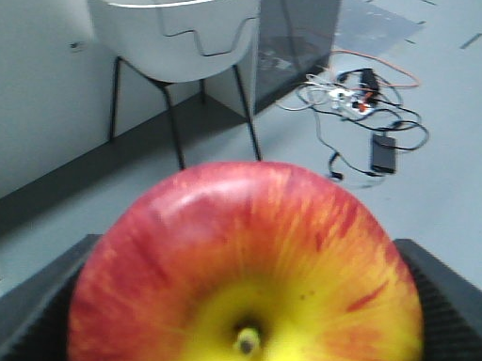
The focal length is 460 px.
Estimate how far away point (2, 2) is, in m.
1.32
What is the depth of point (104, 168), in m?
1.79
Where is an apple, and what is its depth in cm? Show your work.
Pixel: (248, 277)
Edges: (78, 278), (411, 278)
Size in pixels = 411 - 78 = 333 px
Real size ≈ 6.7 cm
Distance = focal length · real size / size in pixels = 460 · 6.7 / 333 = 9.3 cm
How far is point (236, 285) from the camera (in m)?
0.09
